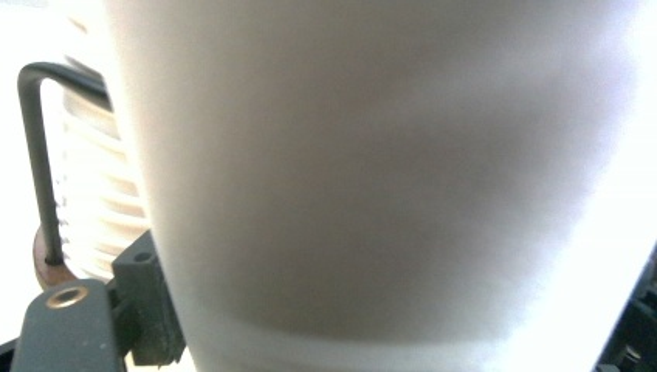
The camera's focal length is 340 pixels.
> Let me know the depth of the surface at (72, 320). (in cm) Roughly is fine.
6
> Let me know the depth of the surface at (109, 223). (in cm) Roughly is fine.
15
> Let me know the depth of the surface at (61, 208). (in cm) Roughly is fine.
15
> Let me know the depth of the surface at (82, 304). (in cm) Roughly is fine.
7
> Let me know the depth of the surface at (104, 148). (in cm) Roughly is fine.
13
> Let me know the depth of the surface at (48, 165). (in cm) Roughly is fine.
14
